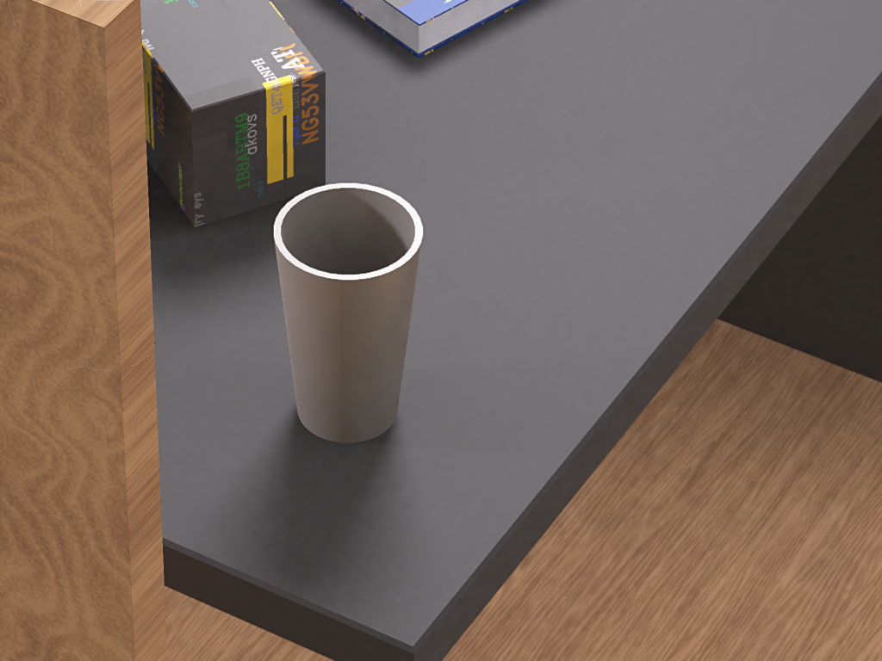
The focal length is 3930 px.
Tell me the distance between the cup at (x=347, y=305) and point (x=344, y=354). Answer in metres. 0.03
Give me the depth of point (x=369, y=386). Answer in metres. 1.75
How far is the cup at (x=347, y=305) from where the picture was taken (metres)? 1.71
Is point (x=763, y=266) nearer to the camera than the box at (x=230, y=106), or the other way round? box at (x=230, y=106)
